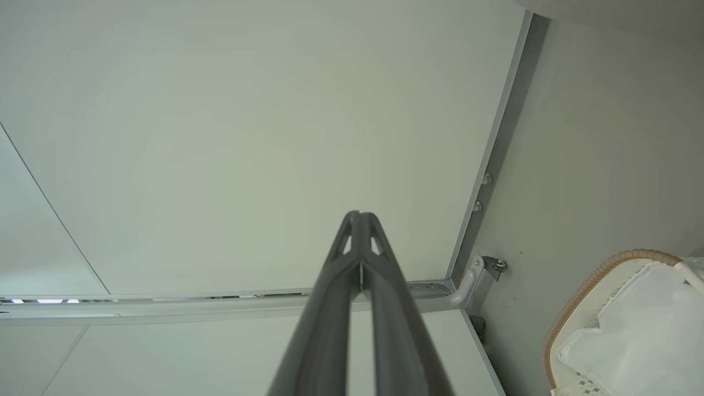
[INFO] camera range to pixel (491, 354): 82.9 centimetres
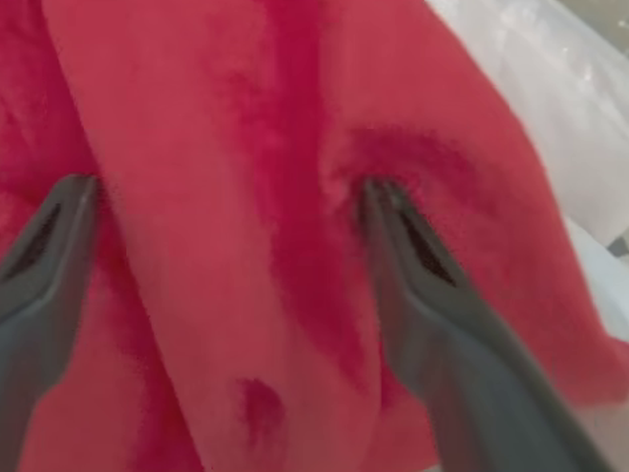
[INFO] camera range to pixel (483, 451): 7.4 centimetres
